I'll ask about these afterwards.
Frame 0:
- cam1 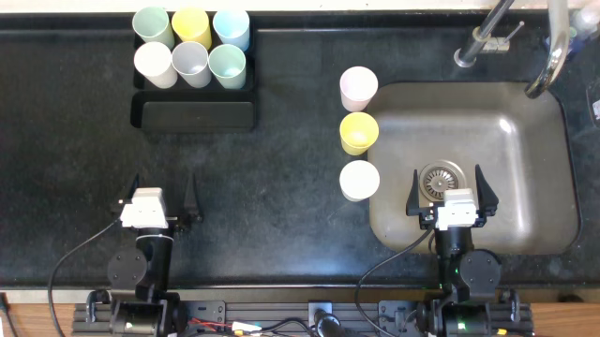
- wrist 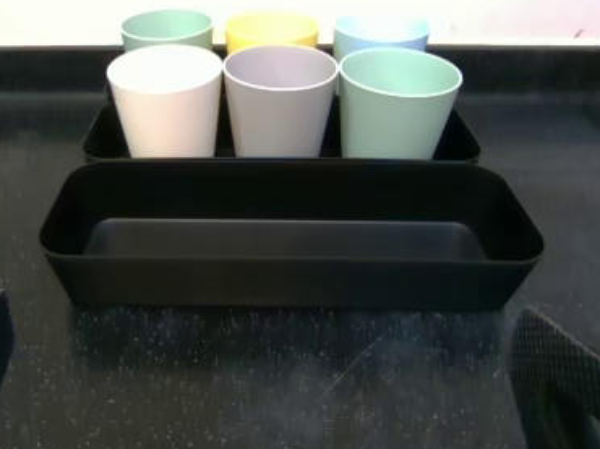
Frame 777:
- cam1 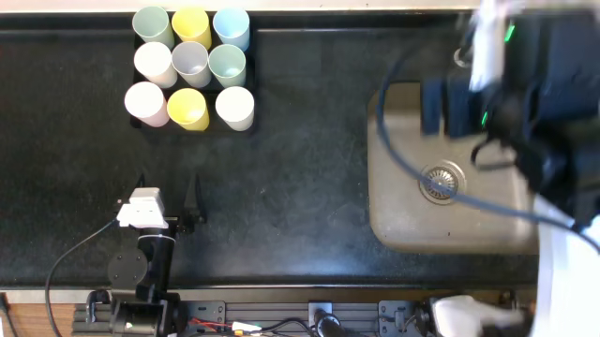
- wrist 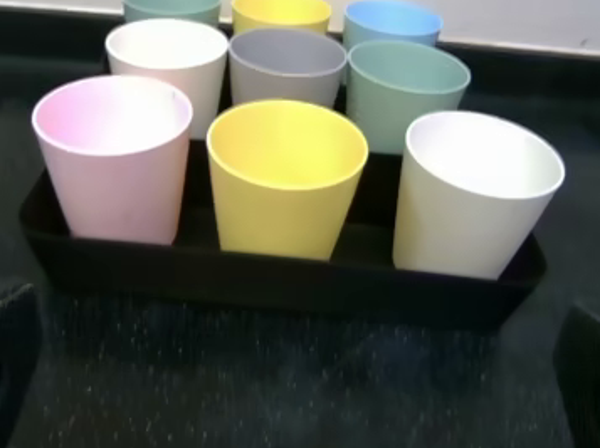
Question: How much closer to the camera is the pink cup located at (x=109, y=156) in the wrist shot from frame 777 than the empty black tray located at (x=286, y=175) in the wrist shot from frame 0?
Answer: 8.7 centimetres

